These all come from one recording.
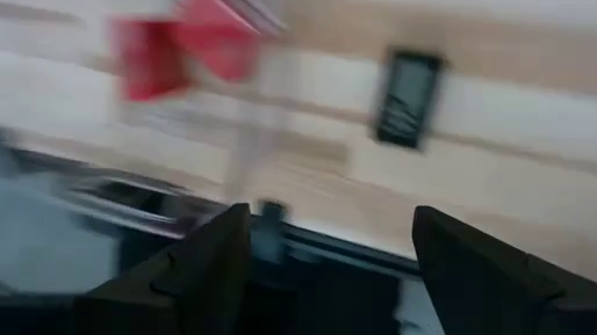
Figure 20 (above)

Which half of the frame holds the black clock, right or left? right
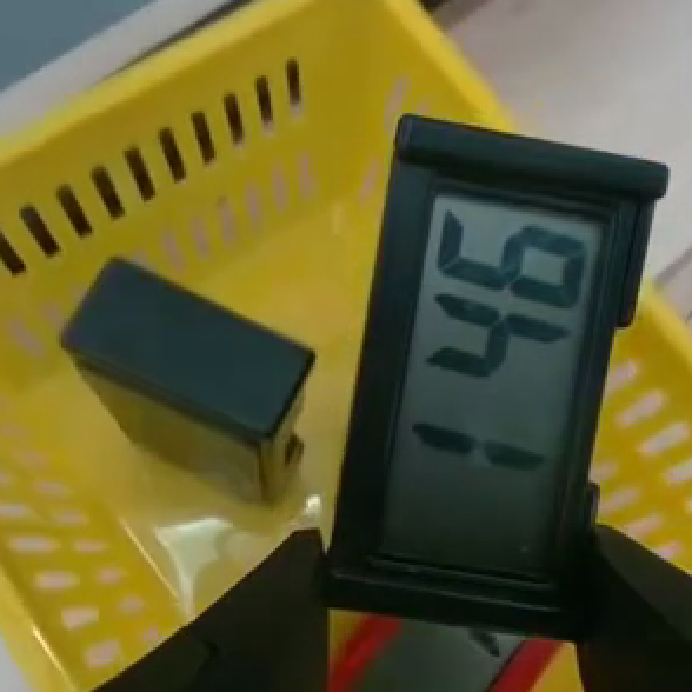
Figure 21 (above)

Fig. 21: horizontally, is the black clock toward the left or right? right
